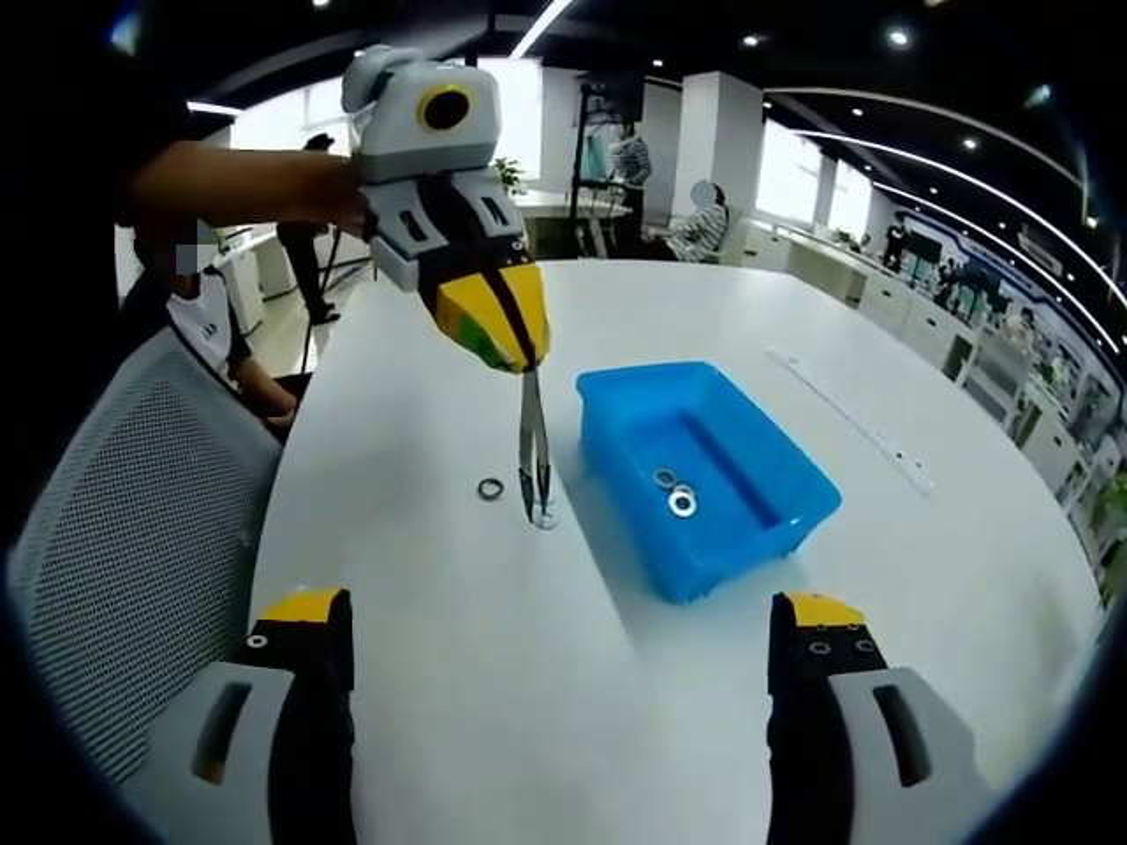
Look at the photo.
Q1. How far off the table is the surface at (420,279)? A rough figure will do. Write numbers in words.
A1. Fifteen centimetres.

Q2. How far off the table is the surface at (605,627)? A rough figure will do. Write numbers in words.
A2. Zero centimetres.

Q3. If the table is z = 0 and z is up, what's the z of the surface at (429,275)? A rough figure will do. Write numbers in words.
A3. Fifteen centimetres.

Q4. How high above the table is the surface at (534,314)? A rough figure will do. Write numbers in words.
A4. Thirteen centimetres.

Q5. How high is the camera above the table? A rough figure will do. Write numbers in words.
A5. Nineteen centimetres.

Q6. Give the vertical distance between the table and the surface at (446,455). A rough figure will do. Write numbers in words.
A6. Zero centimetres.

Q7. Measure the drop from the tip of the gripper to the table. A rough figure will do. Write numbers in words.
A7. Six centimetres.

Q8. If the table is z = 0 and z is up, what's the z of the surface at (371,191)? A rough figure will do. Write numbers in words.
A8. Nineteen centimetres.

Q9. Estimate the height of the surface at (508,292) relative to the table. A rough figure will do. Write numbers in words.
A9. Fourteen centimetres.

